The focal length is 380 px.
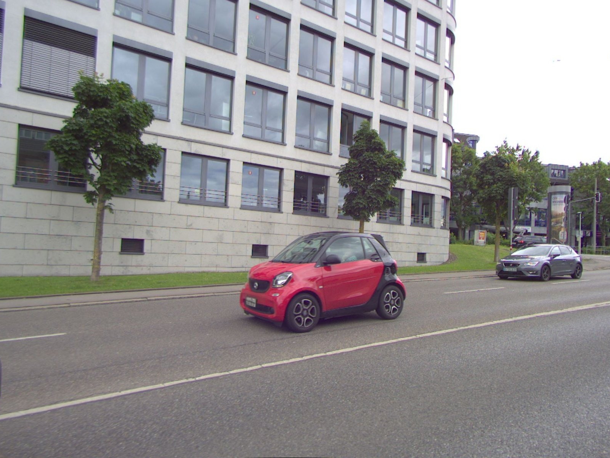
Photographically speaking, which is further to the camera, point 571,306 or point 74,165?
point 74,165

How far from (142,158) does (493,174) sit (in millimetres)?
19287

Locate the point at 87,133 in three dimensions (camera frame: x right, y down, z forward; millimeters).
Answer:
(-6262, -2638, 10613)

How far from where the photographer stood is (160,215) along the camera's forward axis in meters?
14.6

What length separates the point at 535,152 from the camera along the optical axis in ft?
172

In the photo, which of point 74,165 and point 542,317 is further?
point 74,165

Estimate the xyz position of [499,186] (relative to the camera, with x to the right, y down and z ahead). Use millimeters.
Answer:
(11021, -2300, 21684)

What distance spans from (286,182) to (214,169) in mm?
4374

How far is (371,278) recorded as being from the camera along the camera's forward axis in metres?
6.51

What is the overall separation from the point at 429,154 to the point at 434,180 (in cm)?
161

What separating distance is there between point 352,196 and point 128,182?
9219 millimetres

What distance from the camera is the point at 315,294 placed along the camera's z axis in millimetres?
6169

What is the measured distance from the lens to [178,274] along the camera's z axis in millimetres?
13180

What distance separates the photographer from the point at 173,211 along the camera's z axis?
48.9 ft

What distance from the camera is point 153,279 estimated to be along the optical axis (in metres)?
11.7

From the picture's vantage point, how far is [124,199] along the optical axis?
13953mm

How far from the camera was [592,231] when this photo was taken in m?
61.2

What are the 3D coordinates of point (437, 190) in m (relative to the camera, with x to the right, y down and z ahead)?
(8.28, -2.32, 23.87)

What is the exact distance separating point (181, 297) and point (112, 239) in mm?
5966

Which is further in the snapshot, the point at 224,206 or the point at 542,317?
the point at 224,206

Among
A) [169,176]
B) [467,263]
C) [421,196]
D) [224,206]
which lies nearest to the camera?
[169,176]

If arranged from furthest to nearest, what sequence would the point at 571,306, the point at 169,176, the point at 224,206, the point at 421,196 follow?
the point at 421,196, the point at 224,206, the point at 169,176, the point at 571,306

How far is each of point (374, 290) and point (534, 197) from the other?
5412 cm
